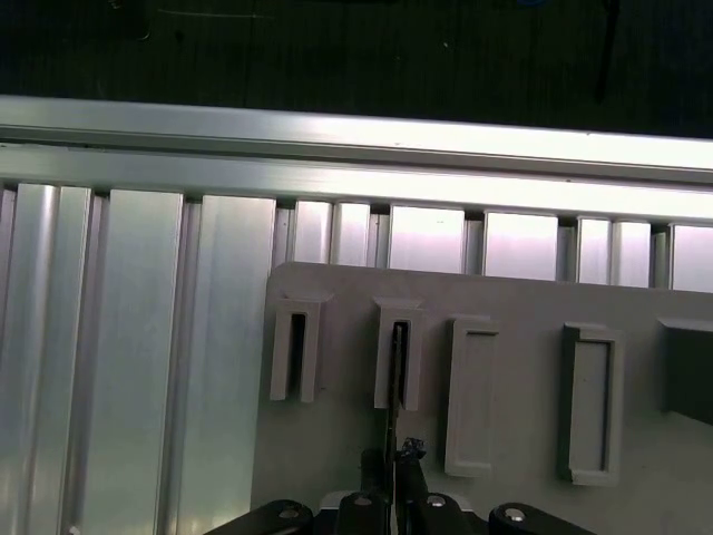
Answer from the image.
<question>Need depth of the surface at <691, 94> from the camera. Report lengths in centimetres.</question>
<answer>101.6 cm.</answer>
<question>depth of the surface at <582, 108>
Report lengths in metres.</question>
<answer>1.008 m.</answer>
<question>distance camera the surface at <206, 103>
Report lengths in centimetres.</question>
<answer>99.7 cm.</answer>
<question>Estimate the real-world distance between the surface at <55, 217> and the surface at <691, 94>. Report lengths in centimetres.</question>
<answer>129.4 cm.</answer>
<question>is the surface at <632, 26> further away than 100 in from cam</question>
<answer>No.</answer>
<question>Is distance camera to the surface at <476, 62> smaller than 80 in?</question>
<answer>Yes.</answer>
